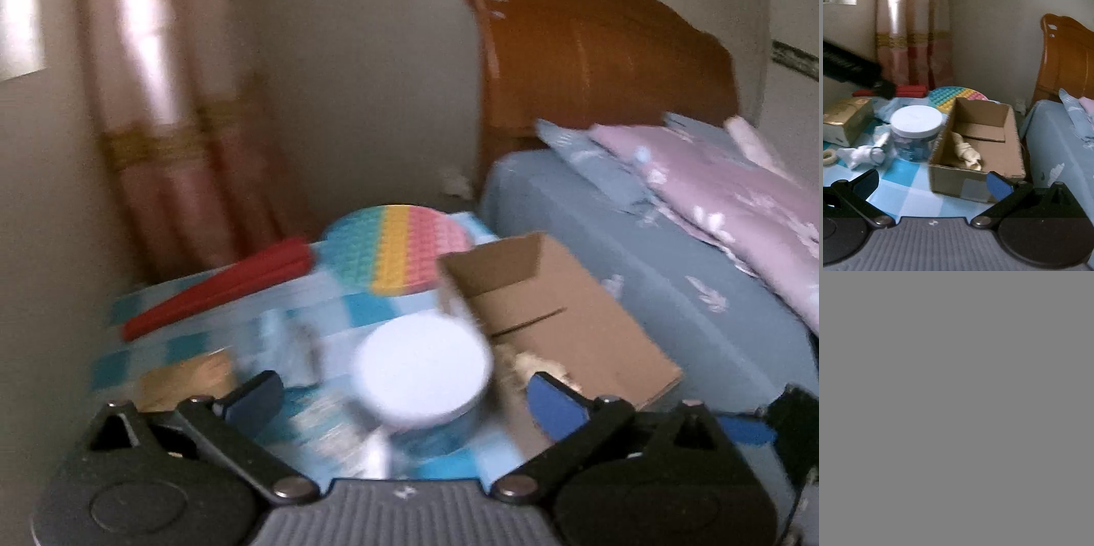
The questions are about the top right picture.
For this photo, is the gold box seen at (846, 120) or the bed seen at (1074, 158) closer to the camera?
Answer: The gold box.
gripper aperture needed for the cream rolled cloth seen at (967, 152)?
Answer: 0.034 meters.
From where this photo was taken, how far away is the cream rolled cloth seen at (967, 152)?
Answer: 0.302 meters.
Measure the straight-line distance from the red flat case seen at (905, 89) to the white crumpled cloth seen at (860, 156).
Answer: 0.338 meters.
